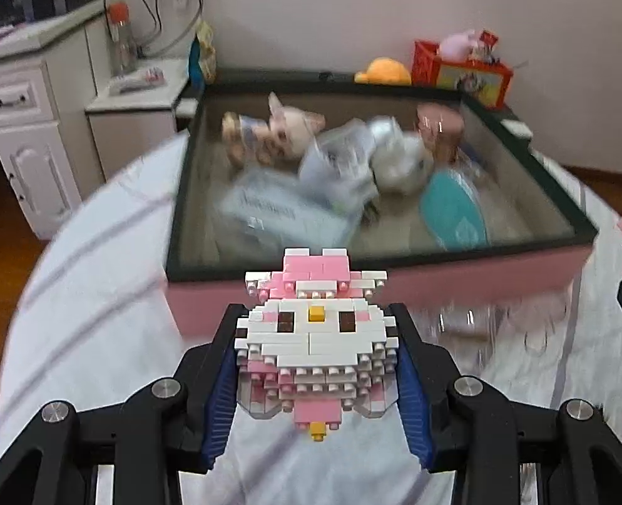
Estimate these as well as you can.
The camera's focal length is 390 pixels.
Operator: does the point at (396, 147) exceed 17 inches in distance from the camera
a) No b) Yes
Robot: a
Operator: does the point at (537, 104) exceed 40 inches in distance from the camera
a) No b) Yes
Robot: b
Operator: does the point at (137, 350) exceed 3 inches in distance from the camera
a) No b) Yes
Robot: b
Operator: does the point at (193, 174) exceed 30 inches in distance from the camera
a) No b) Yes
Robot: a
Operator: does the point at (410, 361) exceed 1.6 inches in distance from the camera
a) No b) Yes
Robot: b
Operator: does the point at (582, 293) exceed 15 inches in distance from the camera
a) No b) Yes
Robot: a
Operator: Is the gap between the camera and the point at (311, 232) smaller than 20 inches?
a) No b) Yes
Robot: b
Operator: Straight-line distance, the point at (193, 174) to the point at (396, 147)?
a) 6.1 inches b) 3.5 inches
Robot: a
